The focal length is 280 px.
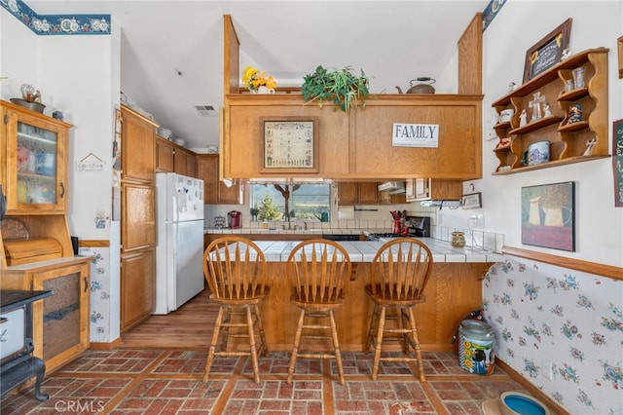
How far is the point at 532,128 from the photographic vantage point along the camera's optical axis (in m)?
1.76

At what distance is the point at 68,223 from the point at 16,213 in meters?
0.49

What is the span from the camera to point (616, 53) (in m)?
1.33

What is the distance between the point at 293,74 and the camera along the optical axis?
333cm

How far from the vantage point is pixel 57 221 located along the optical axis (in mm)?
2400

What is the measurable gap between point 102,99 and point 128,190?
851 millimetres

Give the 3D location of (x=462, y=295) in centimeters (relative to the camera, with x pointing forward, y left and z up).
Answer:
(242, -129, -75)

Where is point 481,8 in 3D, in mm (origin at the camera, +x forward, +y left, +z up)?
(2340, -1406, 1648)

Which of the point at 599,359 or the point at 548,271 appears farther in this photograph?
the point at 548,271

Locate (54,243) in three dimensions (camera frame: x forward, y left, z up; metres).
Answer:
(2.36, 2.15, -0.30)

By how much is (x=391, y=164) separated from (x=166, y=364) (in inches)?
96.2

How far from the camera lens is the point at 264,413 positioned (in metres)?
1.70

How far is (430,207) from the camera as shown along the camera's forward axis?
3.41 m

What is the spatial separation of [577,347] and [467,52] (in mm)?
2381

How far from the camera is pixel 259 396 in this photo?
6.12 ft

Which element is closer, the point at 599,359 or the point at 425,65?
the point at 599,359

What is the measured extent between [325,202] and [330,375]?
340 cm

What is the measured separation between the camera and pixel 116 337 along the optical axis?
254cm

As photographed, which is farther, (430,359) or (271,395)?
(430,359)

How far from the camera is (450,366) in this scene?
2.20 meters

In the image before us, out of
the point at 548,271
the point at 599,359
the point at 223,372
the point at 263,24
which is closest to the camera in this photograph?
the point at 599,359

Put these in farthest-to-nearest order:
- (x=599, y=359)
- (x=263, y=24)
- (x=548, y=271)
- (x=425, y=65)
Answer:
(x=425, y=65)
(x=263, y=24)
(x=548, y=271)
(x=599, y=359)

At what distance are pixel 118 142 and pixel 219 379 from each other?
7.24 ft
